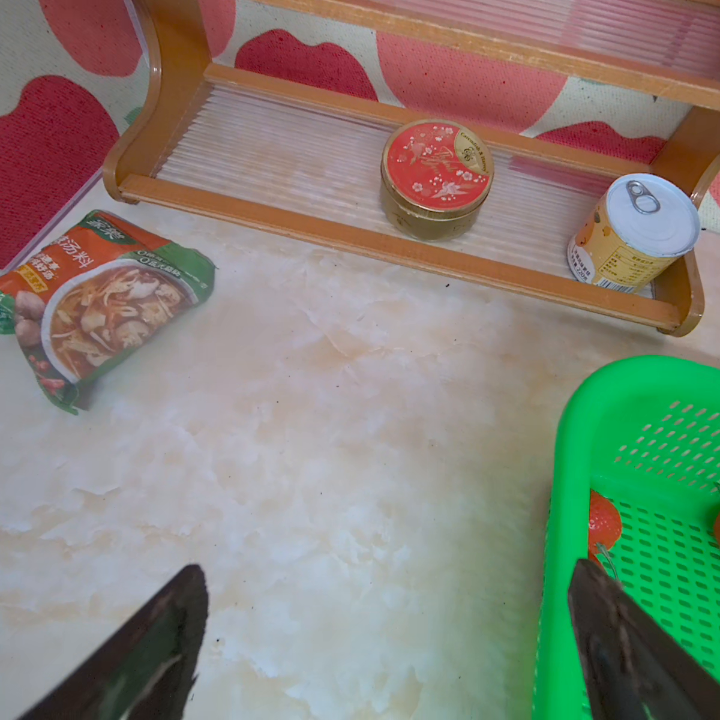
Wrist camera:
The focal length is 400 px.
Query: Does the yellow can seen at <643, 228> appear on the right-hand side relative to the gripper? Return a boolean.
Result: true
Query: In the gripper's own coordinates, how far up or down is the yellow can seen at <643, 228> from its approach axis? (Unit: m) Answer in a sentence.
Result: The up/down move of the end effector in its own frame that lines it up with the yellow can seen at <643, 228> is 0.029 m up.
Query: to reach the soup packet seen at <111, 281> do the jaws go right? Return a boolean.
Result: false
Query: How far forward along the tool axis does the container seen at <435, 158> sit relative to the gripper's fingertips? (Unit: m) Answer in a sentence.
Result: To be level with the container seen at <435, 158>, the gripper must still advance 0.322 m.
Query: The yellow can seen at <643, 228>: how far in front of the fingers, along the direction the hand points? (Unit: m) Answer in a sentence.
Result: Only counting the approach direction, the yellow can seen at <643, 228> is forward of the fingertip plane by 0.255 m.
Query: Looking down the gripper's axis, how far ahead of the tips is the soup packet seen at <111, 281>? (Unit: m) Answer in a sentence.
Result: In the pointing direction, the distance still to close between the jaws and the soup packet seen at <111, 281> is 0.224 m.
Query: In the wrist view, how should the gripper be shifted to sit in line with the container seen at <435, 158>? (Unit: m) Answer in a sentence.
Result: Depth aside, aligning with the container seen at <435, 158> needs a move of 0.046 m to the right and 0.072 m up.
